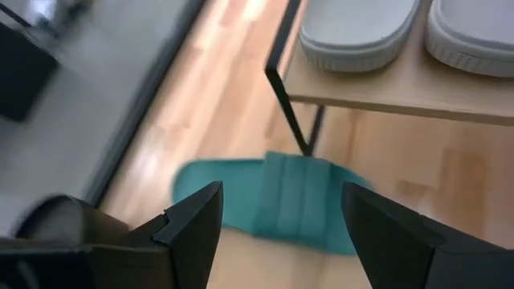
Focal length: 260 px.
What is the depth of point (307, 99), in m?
0.213
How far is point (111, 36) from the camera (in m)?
2.280
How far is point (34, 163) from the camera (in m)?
1.935
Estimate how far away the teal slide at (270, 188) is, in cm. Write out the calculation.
Physical size: about 9.3 cm
Edge pixels: (260, 236), (278, 154)
Size in pixels = sqrt((278 - 260)^2 + (236 - 154)^2) = 84 px
Distance = focal length * physical size / size in pixels = 260 * 9.3 / 84 = 28.8 cm
